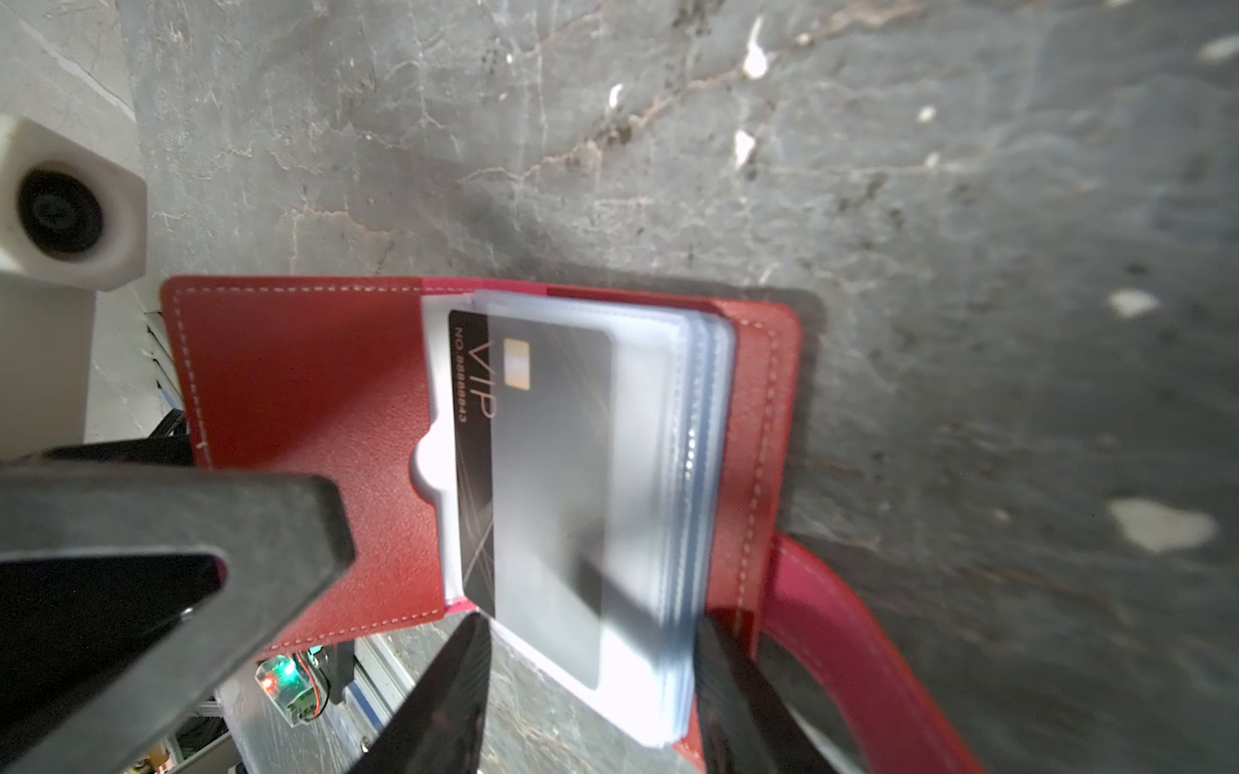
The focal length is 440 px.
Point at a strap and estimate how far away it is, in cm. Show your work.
Location: (815, 619)
Endpoints: (829, 693), (892, 644)
Span in pixels = √((892 - 829)² + (693 - 644)²) = 80 px
Physical span ≈ 1.5 cm
Distance = focal length · physical span / span in pixels = 440 · 1.5 / 80 = 8.2 cm
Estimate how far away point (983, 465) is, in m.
0.066
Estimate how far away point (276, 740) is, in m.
0.427
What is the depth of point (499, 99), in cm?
10.9
